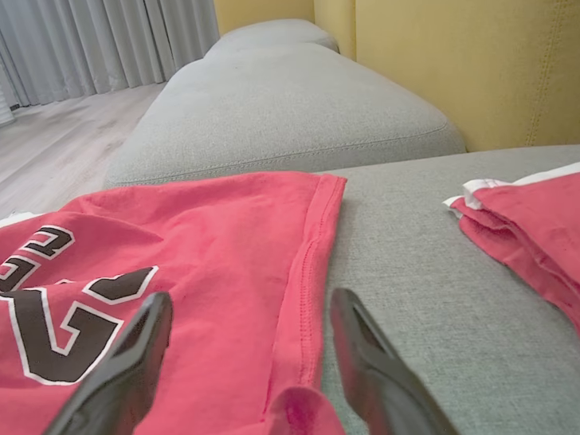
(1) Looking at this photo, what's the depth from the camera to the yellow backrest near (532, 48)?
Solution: 514 mm
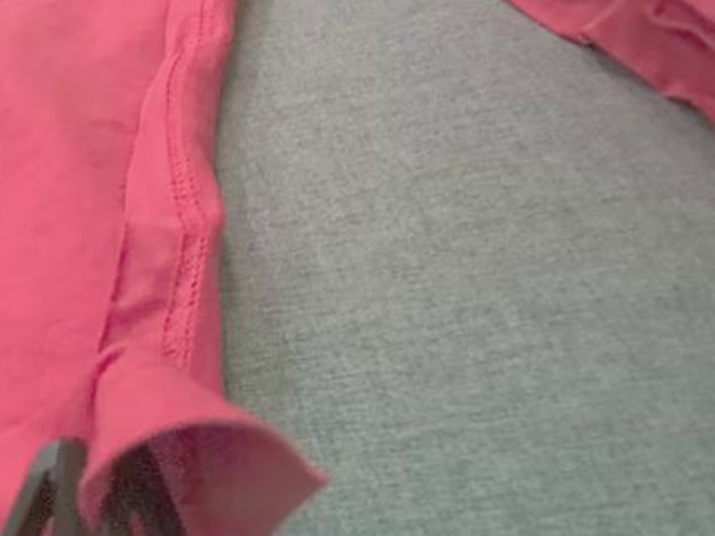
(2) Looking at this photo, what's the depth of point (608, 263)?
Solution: 190 mm
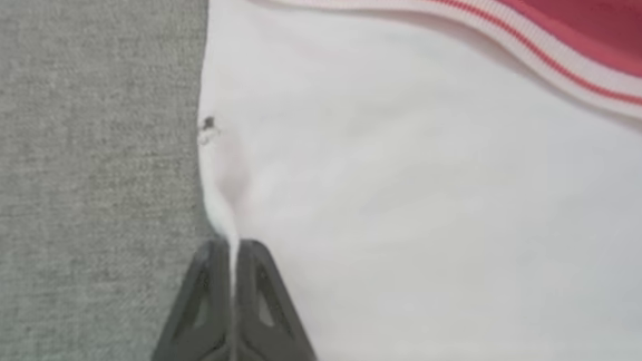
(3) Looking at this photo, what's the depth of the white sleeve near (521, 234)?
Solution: 117 mm
